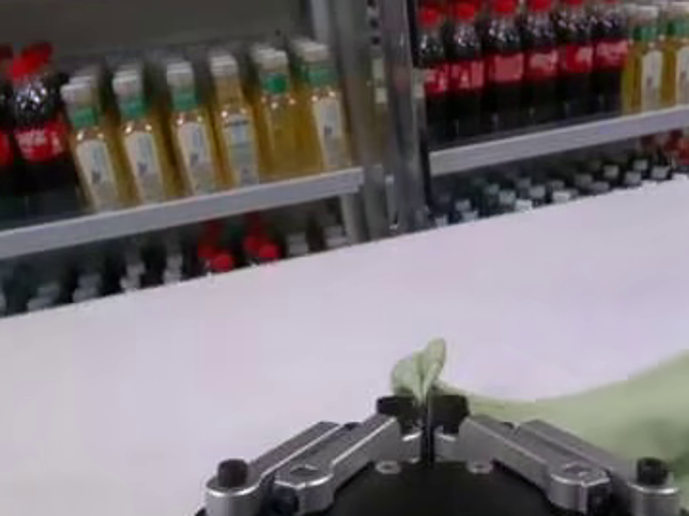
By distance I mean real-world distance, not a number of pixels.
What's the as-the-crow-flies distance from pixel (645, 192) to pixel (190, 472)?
45.3cm
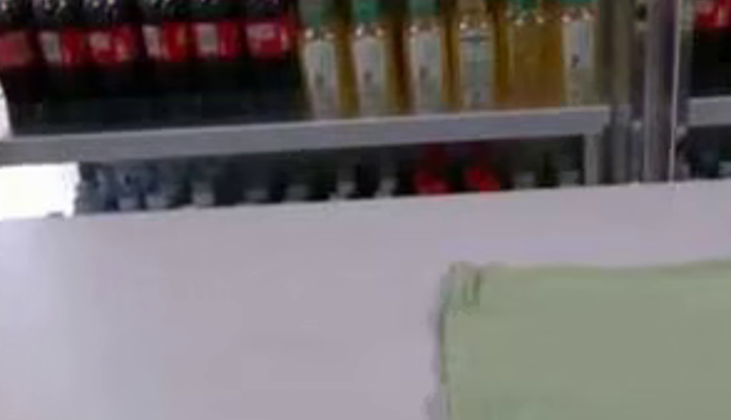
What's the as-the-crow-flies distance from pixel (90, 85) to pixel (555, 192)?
79.8cm
